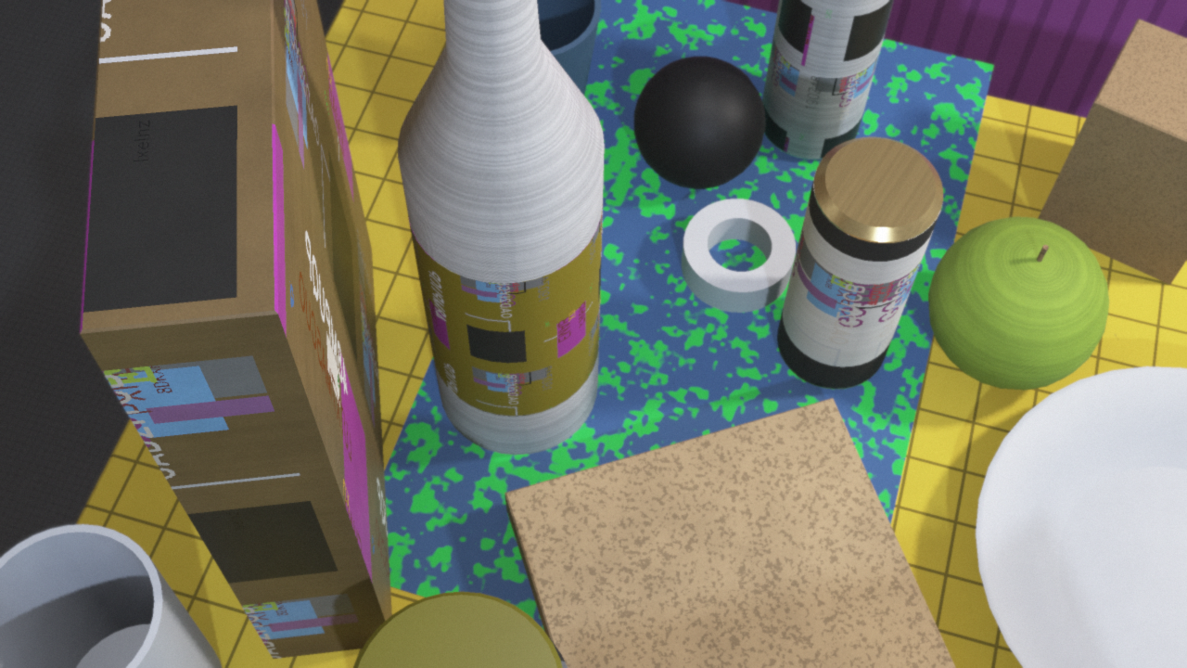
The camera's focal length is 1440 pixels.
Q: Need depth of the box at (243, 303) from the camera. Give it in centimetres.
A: It's 38.4 centimeters away.
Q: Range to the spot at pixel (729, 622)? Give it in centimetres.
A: Looks like 61.0 centimeters.
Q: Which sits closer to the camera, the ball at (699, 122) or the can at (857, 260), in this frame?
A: The can is the nearer one.
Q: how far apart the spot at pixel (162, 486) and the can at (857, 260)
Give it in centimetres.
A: approx 33.0 centimeters
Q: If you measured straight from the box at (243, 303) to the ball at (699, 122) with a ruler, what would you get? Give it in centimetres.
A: About 35.6 centimeters apart.
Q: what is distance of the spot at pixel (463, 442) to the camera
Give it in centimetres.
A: Depth: 67.4 centimeters.
